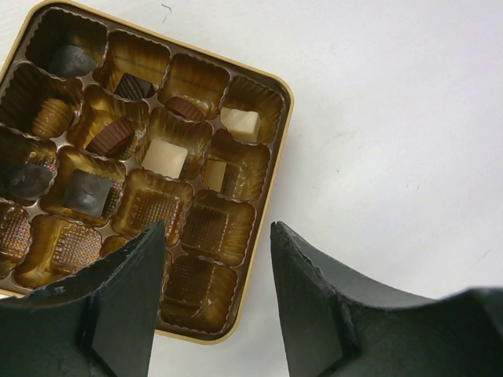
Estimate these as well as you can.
Input: Does the part of the small shiny dimpled tray at (126, 139) fall inside the right half of the frame?
Output: no
Input: In a horizontally flipped print of this photo, which half, left or right, should you tell a friend to check for the part of the small shiny dimpled tray at (126, 139)?
Output: right
